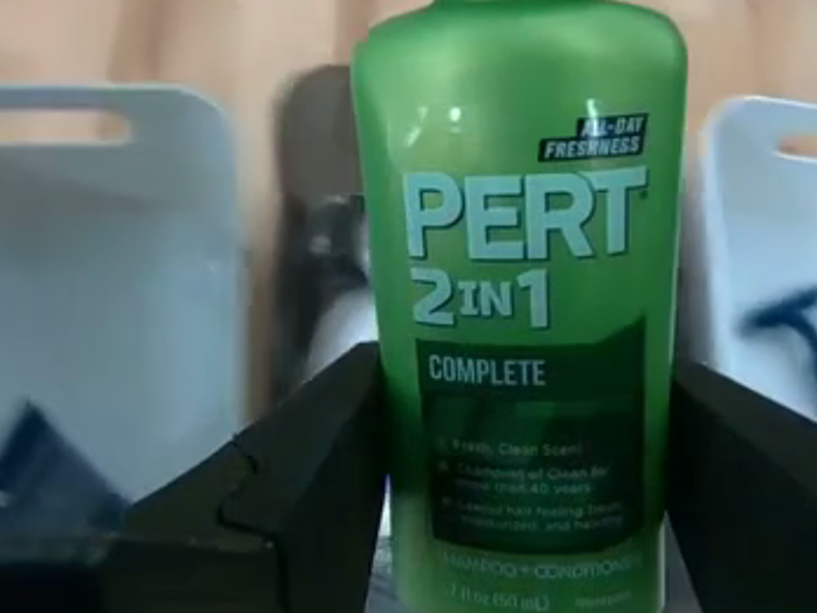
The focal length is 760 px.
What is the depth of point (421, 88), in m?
0.08
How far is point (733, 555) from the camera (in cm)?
8.0
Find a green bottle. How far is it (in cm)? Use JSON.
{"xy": [520, 83], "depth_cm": 7.5}
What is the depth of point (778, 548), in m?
0.07
